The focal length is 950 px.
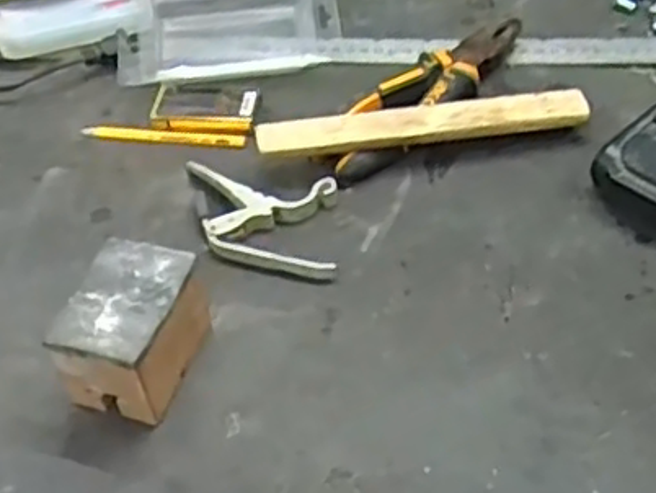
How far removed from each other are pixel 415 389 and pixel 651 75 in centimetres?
30.0

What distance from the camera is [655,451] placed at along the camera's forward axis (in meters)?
0.447

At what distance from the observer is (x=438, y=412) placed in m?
0.467

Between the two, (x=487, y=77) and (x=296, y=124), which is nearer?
(x=296, y=124)

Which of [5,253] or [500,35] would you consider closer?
[5,253]

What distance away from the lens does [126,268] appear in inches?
18.62

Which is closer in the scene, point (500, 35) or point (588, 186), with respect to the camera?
point (588, 186)

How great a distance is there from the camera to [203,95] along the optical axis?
2.103 ft

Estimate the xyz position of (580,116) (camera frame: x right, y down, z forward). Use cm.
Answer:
(15.2, -7.8, 58.6)

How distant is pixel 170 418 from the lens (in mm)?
474

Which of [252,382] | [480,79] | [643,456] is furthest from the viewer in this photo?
[480,79]

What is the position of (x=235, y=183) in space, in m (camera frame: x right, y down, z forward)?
(-0.056, -0.038, 0.578)

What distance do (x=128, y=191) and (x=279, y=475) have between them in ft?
0.749

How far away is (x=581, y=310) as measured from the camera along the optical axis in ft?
1.667

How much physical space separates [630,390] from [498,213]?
0.141 m

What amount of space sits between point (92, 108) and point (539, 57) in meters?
0.307

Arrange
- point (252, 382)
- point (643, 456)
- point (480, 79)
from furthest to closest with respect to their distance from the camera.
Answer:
point (480, 79), point (252, 382), point (643, 456)

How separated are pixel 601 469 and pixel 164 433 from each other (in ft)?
0.697

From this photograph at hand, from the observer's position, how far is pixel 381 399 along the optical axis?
47.6 cm

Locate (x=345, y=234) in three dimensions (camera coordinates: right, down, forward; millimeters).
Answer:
(10, -7, 556)

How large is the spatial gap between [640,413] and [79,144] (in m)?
0.387

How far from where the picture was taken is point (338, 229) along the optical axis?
0.559 metres

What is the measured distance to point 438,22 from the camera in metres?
0.709
